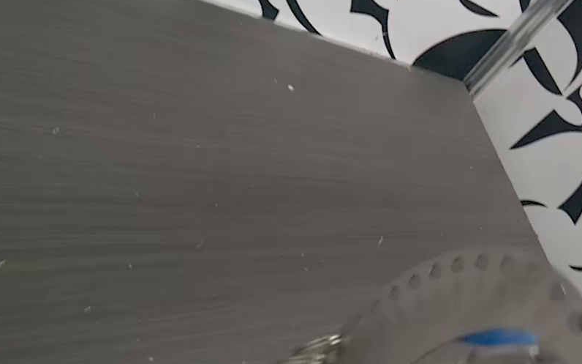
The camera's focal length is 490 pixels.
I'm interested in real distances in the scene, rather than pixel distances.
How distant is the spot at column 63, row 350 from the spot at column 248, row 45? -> approx. 15.5 inches
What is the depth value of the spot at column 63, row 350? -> approx. 14.5 inches
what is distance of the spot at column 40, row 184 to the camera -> approx. 16.9 inches
